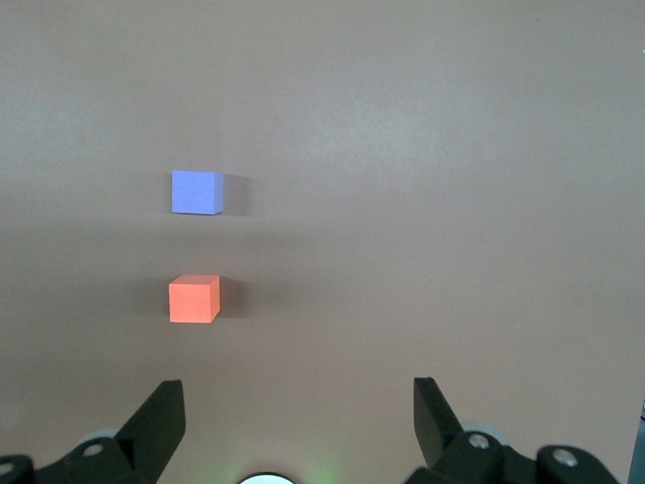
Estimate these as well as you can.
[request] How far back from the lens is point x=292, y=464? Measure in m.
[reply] 0.705
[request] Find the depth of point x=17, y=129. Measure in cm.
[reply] 59.1
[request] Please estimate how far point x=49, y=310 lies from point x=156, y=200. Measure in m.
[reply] 0.263
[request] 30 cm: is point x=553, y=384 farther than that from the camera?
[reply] Yes
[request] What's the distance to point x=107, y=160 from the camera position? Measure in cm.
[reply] 60.3
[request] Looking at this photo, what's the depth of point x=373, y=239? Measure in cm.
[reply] 63.7
